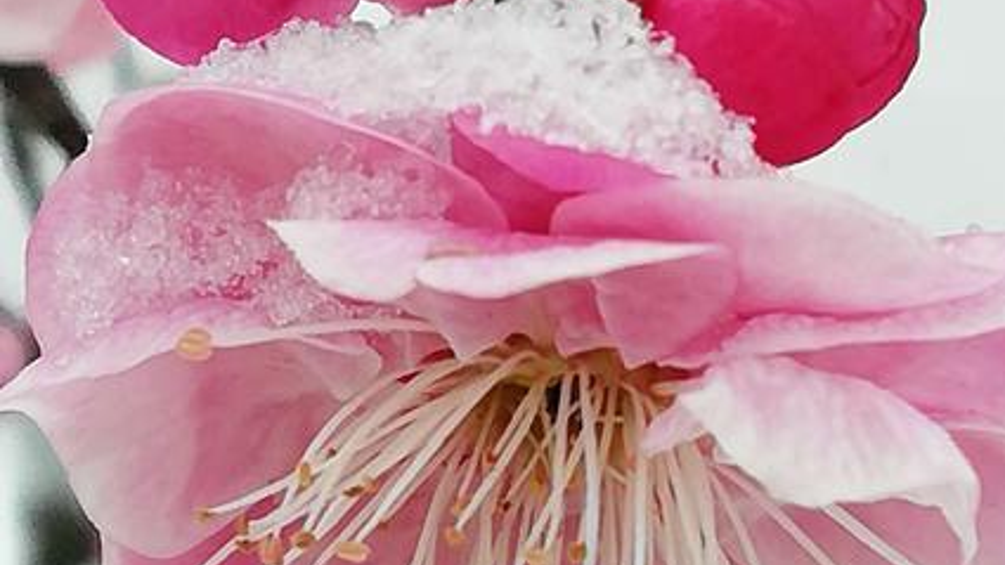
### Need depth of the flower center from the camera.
About 8.3 centimeters.

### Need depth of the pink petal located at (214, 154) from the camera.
About 8.1 centimeters.

